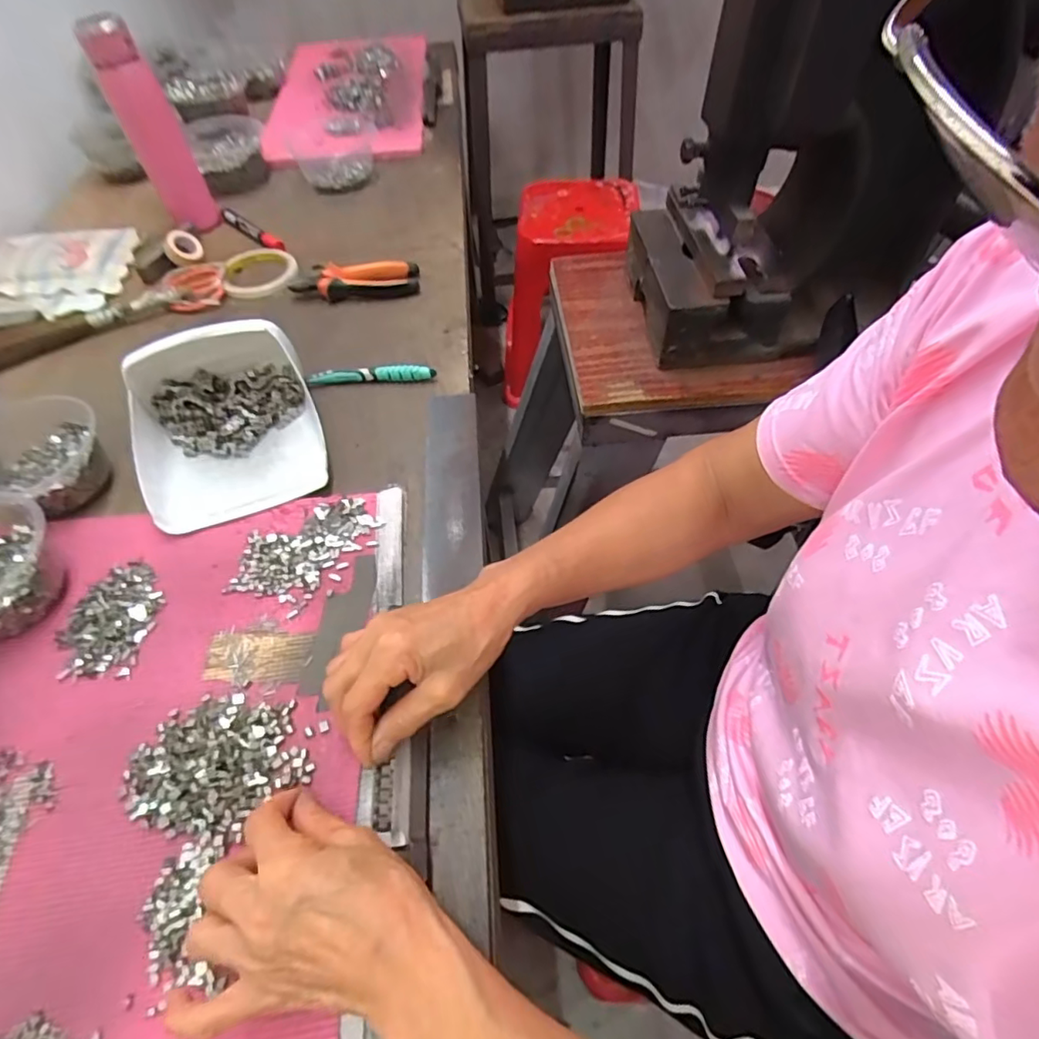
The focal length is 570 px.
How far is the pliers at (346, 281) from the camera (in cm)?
68.3
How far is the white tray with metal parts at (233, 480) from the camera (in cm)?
50.3
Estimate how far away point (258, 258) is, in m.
0.711
